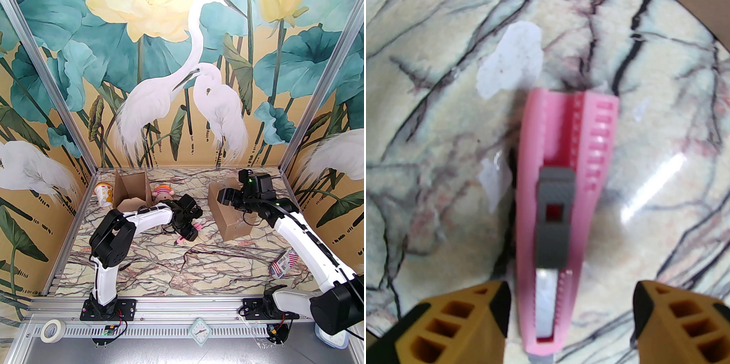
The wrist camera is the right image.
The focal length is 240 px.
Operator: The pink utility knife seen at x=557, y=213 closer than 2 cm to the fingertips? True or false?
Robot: False.
